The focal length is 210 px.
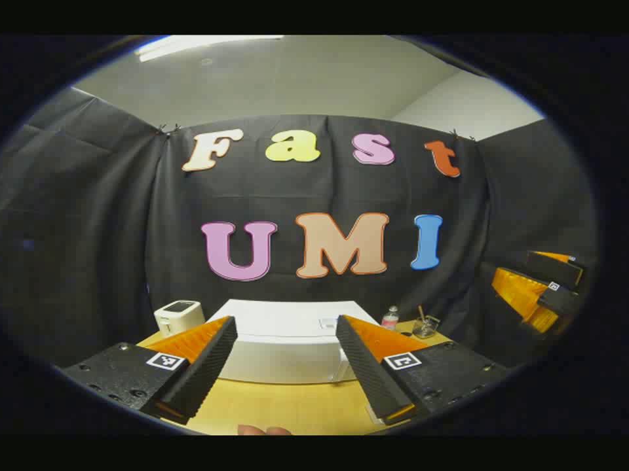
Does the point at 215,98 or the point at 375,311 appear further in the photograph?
the point at 215,98

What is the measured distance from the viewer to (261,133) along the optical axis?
746 mm

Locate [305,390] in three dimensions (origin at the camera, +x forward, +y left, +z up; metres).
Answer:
(0.359, 0.003, -0.406)

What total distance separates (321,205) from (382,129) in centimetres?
51.7

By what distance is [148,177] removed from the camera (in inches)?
27.29

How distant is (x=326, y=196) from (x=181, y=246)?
616 millimetres

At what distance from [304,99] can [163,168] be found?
4.572ft

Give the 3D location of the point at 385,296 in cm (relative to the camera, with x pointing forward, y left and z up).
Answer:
(79.3, -29.8, -27.7)

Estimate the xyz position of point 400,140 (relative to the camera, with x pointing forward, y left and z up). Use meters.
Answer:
(0.821, -0.411, 0.495)

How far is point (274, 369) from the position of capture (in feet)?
1.21

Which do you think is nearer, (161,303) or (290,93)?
(161,303)

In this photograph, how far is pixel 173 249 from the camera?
2.300 feet

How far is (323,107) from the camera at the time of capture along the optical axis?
4.798 feet

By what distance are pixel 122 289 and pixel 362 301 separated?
3.254 feet

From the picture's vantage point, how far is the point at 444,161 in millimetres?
843

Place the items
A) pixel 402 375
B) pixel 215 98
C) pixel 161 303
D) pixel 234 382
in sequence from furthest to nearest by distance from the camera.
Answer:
pixel 215 98 > pixel 161 303 > pixel 234 382 > pixel 402 375

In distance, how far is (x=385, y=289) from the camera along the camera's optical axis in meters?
0.79

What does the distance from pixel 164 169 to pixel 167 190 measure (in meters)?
0.12

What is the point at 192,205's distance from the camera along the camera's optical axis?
0.71 m

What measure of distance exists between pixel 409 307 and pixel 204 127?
1259 millimetres

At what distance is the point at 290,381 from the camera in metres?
0.37

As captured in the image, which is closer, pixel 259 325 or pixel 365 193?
pixel 259 325

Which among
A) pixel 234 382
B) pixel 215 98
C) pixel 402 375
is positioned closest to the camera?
pixel 402 375
